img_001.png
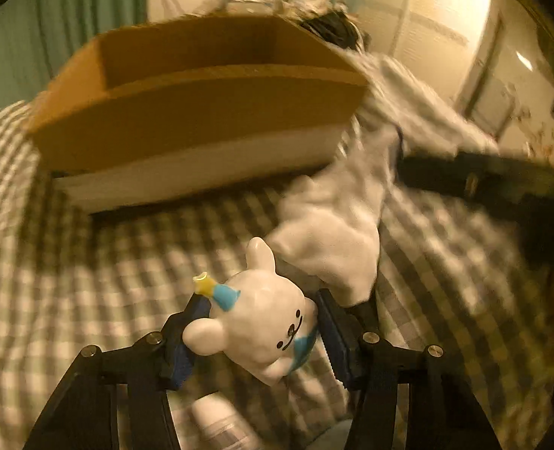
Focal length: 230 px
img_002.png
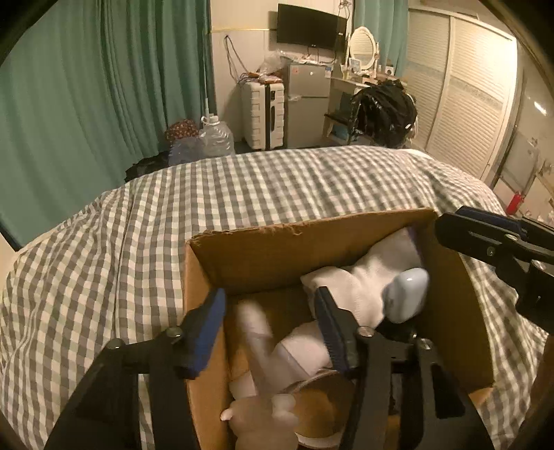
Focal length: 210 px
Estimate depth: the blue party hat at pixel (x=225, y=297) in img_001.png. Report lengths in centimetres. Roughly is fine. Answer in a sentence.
The camera's distance to the blue party hat at pixel (x=225, y=297) in img_001.png comes out to 7 centimeters.
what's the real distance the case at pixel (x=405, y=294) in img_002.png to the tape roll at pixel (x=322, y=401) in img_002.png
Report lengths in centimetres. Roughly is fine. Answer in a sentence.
From the case at pixel (x=405, y=294) in img_002.png to the tape roll at pixel (x=322, y=401) in img_002.png it is 13 centimeters.
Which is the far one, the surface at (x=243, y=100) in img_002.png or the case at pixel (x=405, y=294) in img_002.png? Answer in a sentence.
Comparing the case at pixel (x=405, y=294) in img_002.png and the surface at (x=243, y=100) in img_002.png, the more distant object is the surface at (x=243, y=100) in img_002.png.
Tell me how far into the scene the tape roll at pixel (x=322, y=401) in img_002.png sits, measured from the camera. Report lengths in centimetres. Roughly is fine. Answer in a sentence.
The z-distance from the camera to the tape roll at pixel (x=322, y=401) in img_002.png is 15 centimeters.
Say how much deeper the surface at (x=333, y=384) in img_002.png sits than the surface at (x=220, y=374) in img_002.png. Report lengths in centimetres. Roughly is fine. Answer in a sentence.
The distance from the camera to the surface at (x=333, y=384) in img_002.png exceeds that to the surface at (x=220, y=374) in img_002.png by 3 centimeters.
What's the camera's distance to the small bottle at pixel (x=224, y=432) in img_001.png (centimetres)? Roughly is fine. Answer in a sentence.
The distance between the lens and the small bottle at pixel (x=224, y=432) in img_001.png is 8 centimeters.
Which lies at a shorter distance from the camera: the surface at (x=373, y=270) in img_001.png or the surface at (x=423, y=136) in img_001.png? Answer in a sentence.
From the camera's viewpoint, the closer of the surface at (x=373, y=270) in img_001.png and the surface at (x=423, y=136) in img_001.png is the surface at (x=373, y=270) in img_001.png.
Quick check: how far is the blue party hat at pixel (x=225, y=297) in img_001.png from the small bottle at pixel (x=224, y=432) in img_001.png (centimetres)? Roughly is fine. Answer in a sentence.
The segment joining the blue party hat at pixel (x=225, y=297) in img_001.png and the small bottle at pixel (x=224, y=432) in img_001.png has a length of 8 centimeters.
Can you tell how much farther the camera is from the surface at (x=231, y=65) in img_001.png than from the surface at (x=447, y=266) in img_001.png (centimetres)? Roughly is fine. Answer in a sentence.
Behind the surface at (x=447, y=266) in img_001.png, at a greater camera distance, sits the surface at (x=231, y=65) in img_001.png, by 14 centimeters.
